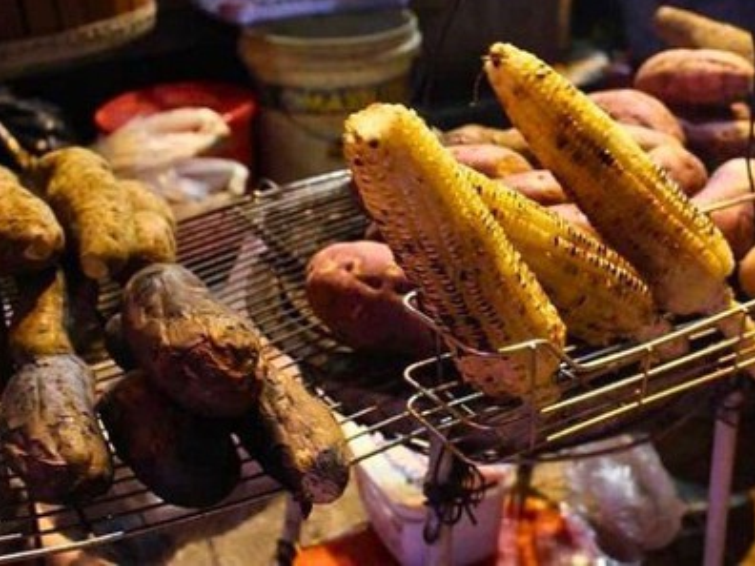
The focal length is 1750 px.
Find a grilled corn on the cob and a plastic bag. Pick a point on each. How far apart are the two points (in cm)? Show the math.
Grilled corn on the cob: at (454, 252), depth ~ 109.8 cm
Plastic bag: at (178, 159), depth ~ 198.0 cm
Gap in the image plane ~ 37.0 cm
Depth gap = 198.0 - 109.8 = 88.2 cm
Straight-line distance = sqrt(gap in the image plane**2 + depth gap**2) = sqrt(37.0**2 + 88.2**2) = 95.6 cm
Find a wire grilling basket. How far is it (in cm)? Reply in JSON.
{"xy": [725, 334], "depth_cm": 126.0}
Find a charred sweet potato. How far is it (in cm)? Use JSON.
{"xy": [50, 403], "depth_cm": 109.7}
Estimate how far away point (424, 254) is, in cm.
109.7
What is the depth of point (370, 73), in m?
2.18
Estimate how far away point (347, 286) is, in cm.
125.5
